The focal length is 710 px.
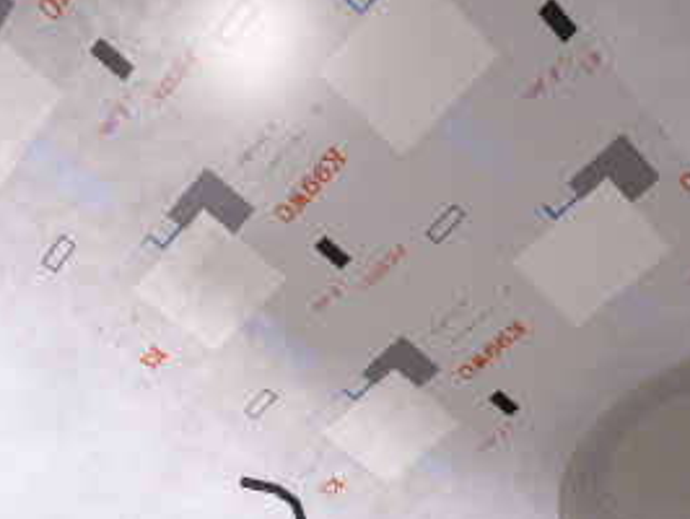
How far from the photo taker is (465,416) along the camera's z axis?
13.58 inches

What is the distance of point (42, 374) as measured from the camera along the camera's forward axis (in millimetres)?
304

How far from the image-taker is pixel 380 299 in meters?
0.317

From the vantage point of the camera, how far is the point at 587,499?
35.8cm

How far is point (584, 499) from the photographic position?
0.357 meters

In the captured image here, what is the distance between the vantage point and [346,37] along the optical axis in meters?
0.279

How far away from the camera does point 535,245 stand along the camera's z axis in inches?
12.58

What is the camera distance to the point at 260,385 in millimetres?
322
